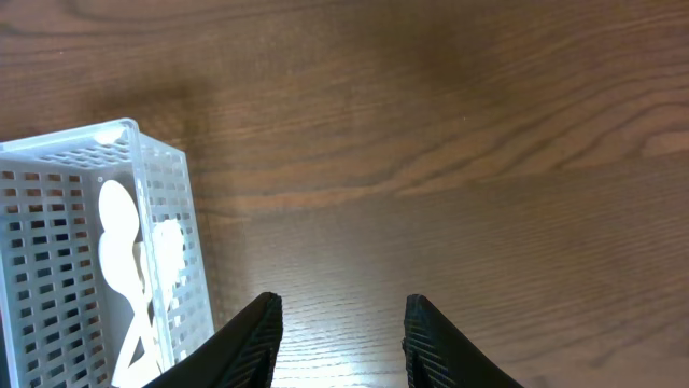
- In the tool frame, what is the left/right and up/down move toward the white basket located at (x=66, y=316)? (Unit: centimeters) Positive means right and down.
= (-23.8, 15.0)
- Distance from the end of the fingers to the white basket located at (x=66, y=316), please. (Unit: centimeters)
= 32.0
